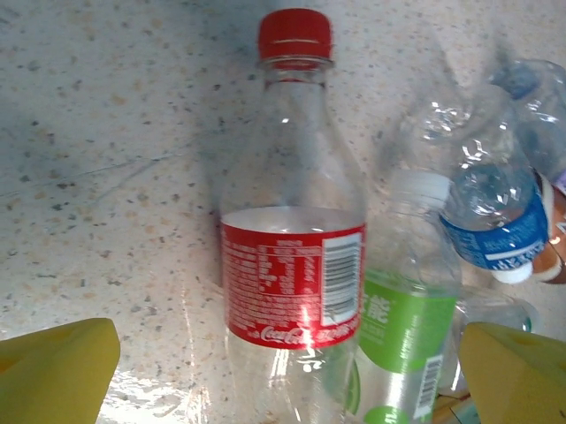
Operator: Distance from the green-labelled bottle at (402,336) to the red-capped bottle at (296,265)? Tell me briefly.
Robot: Around 8.7 cm, point to point.
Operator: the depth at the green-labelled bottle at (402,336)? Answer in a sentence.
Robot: The green-labelled bottle at (402,336) sits about 17.3 cm away.
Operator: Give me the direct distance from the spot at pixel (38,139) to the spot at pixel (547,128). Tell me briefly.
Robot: Just about 32.5 cm.
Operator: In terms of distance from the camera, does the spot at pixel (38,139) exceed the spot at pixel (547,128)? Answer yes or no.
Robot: No.
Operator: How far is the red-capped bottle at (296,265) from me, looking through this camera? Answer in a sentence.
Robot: The depth is 12.2 cm.
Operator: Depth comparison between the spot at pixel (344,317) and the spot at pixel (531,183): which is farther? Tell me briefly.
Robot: The spot at pixel (531,183), I'd say.
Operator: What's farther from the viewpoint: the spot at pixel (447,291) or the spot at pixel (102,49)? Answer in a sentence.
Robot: The spot at pixel (447,291) is further.
